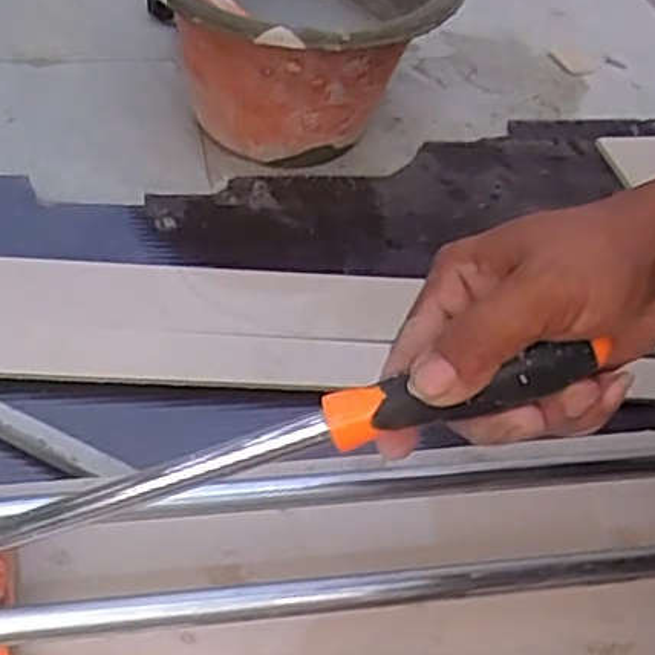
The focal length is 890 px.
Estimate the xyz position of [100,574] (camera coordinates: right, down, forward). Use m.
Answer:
(-0.127, 0.138, 0.502)

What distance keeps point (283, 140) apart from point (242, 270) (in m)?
0.146

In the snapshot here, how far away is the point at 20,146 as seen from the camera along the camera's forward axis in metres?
0.722

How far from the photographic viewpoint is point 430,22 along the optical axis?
649 mm

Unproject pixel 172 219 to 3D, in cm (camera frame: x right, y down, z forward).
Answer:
(-11.9, -8.3, 67.2)

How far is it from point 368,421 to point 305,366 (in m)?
0.226

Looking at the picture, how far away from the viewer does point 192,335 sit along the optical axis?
590mm

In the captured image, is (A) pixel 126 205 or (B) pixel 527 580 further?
(A) pixel 126 205

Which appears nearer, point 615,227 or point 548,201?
point 615,227

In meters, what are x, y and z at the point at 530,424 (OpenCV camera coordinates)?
(0.078, 0.037, 0.360)

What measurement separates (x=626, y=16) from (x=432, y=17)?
1.629 feet

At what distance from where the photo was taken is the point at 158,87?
822 millimetres

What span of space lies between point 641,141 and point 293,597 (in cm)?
60.8

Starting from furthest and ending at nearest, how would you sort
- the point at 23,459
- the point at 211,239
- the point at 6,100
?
1. the point at 6,100
2. the point at 211,239
3. the point at 23,459

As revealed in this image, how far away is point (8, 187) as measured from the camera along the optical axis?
655 mm

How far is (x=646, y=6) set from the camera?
1.067 metres

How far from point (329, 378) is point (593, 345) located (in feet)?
0.855

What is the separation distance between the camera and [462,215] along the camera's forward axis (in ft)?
2.448

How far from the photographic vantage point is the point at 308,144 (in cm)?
74.6

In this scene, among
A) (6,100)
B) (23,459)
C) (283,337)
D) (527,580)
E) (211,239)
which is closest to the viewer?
(527,580)

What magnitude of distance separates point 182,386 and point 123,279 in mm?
95

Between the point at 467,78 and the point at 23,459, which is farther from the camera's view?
the point at 467,78

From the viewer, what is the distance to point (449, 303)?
36.8 centimetres
